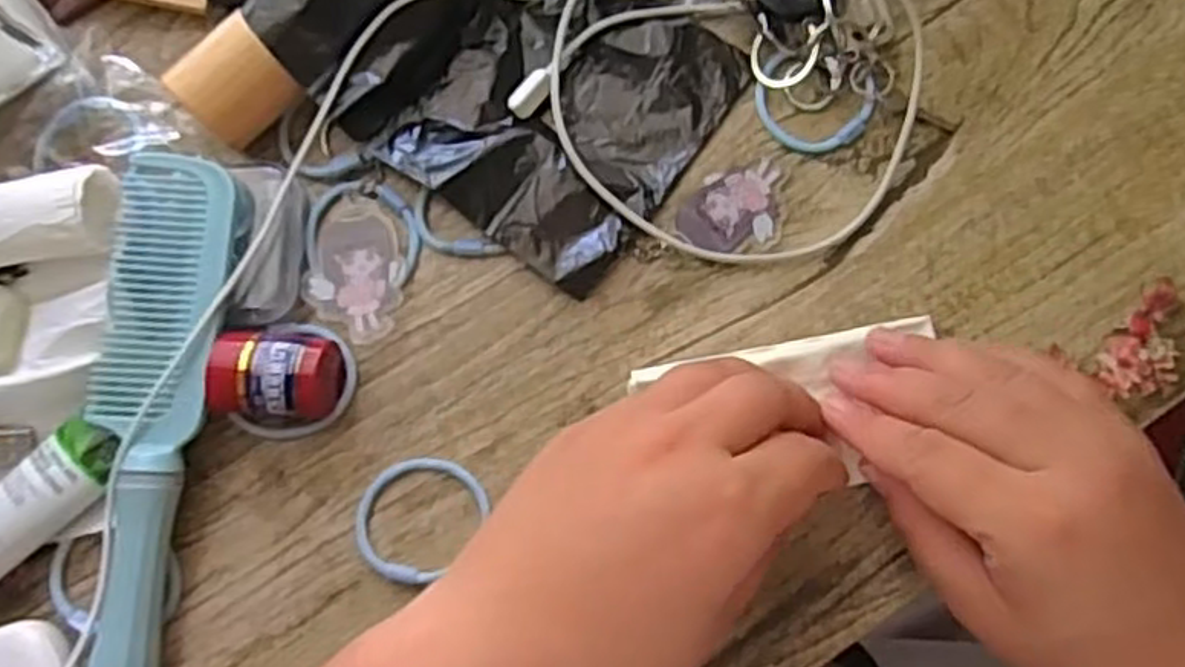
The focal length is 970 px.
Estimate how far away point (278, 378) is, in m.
0.344
